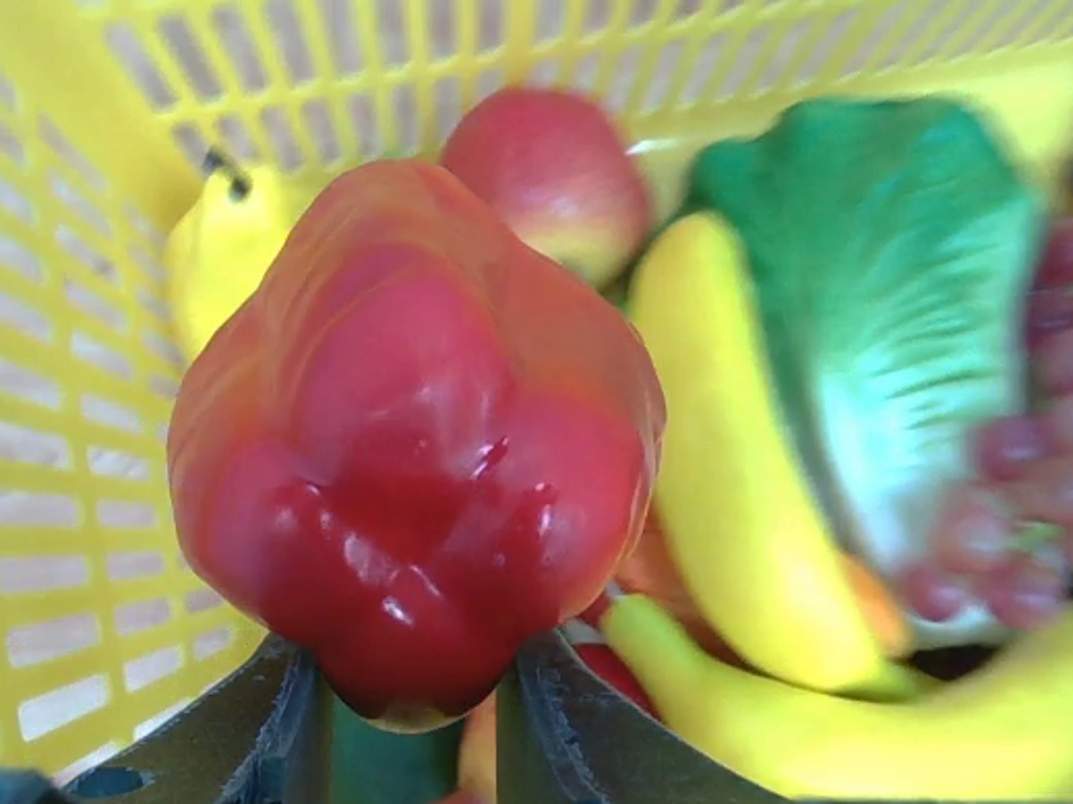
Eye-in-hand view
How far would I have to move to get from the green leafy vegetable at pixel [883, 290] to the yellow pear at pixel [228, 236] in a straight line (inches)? 7 inches.
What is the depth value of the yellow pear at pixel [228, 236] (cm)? 26 centimeters.
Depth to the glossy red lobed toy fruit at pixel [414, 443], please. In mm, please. 114 millimeters.
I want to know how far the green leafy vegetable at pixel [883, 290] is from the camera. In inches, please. 10 inches.
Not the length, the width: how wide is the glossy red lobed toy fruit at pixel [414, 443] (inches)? 3 inches.
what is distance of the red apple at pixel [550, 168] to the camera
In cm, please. 27 centimeters.
